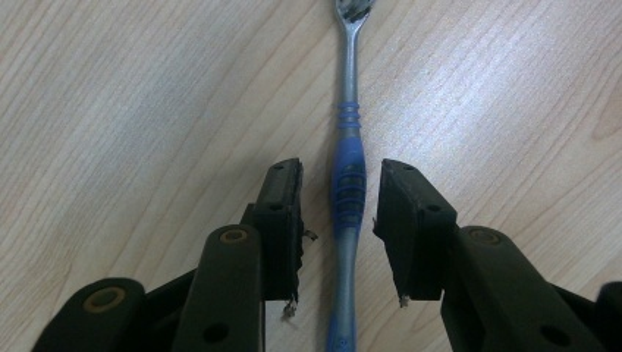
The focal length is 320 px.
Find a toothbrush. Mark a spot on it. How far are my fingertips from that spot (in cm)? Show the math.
Where the fingertips would meet: at (339, 181), depth ≈ 11.2 cm
Toothbrush: at (348, 176), depth ≈ 11.2 cm
Ahead = object depth - fingertip depth = 11.2 - 11.2 = 0.0 cm
Right of the fingertips ≈ 0.3 cm
Down from the fingertips ≈ -0.2 cm
Total distance = √(ahead² + right² + down²) = √(0.0² + 0.3² + (-0.2)²) = 0.4 cm
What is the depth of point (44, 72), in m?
0.113
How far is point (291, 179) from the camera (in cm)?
8.9
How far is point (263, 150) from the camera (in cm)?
12.2
